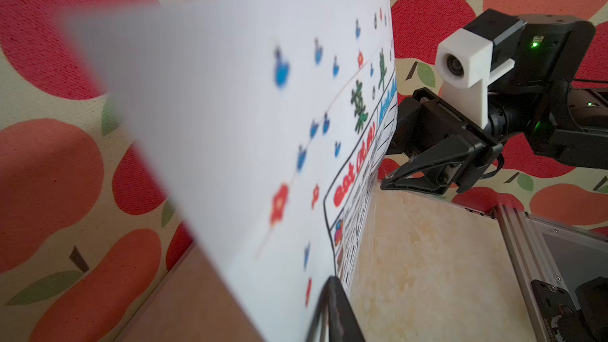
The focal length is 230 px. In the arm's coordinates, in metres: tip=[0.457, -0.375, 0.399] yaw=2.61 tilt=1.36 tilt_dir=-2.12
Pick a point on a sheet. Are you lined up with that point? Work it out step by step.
Sheet: pixel (249, 80)
Going straight down, the gripper lands at: (317, 287)
Offset right in the image ≈ -0.018 m
Offset up in the image ≈ 0.001 m
Image right, in the arm's axes = (cos(yaw), sin(yaw)) = (cos(2.61), sin(2.61)) = (-0.862, 0.507)
Image up, in the arm's axes = (-sin(yaw), cos(yaw)) = (-0.507, -0.862)
Move = offset right · image right + offset up · image up = -0.018 · (-0.862, 0.507) + 0.001 · (-0.507, -0.862) = (0.015, -0.010) m
Goal = tip + move = (0.457, -0.375) + (0.015, -0.010) = (0.472, -0.385) m
Distance to move = √(0.015² + (-0.010)²) = 0.018 m
Lined up (within 0.02 m)? 0.018 < 0.02, so yes
